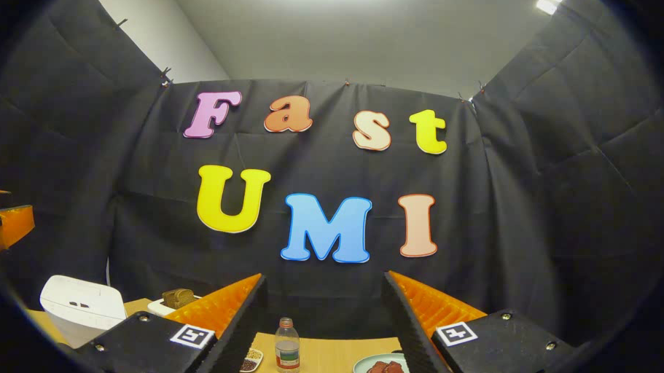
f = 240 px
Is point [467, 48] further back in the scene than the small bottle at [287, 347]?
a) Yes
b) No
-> a)
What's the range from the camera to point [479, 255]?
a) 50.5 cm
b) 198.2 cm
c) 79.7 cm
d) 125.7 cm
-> c)
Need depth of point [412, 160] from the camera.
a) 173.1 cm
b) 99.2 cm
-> b)
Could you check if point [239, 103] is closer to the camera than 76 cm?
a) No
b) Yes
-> a)
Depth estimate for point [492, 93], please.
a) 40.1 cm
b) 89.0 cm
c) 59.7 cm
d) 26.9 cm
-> b)
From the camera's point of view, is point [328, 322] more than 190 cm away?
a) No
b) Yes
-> a)
